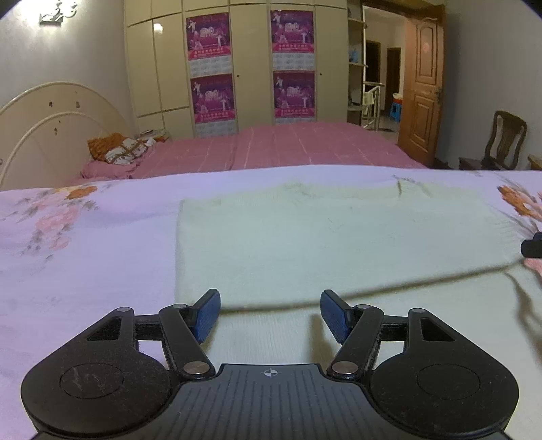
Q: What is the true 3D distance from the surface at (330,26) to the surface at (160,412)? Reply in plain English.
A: 2.66 m
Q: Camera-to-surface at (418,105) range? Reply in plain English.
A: Roughly 2.48 m.
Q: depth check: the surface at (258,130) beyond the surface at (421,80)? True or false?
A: false
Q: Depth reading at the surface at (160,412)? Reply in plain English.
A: 0.04 m, roughly.
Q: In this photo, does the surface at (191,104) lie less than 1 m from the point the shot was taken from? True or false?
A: false
